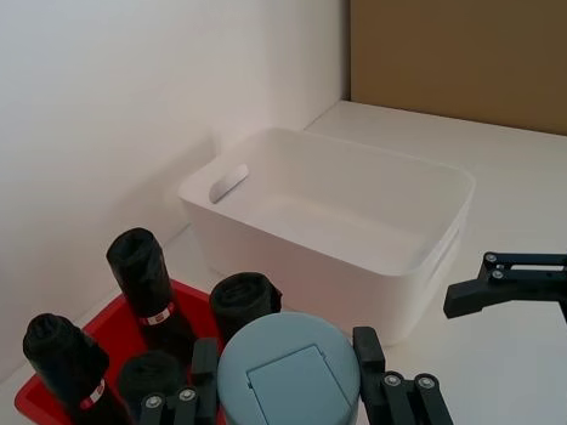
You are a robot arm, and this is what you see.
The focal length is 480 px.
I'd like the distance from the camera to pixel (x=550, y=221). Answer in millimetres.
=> 646
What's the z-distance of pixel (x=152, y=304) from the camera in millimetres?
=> 420
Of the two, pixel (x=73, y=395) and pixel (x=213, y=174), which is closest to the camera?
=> pixel (x=73, y=395)
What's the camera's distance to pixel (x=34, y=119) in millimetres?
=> 458
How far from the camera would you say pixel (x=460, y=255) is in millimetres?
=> 606
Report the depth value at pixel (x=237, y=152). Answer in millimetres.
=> 641
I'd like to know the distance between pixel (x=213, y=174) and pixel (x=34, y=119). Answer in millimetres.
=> 221
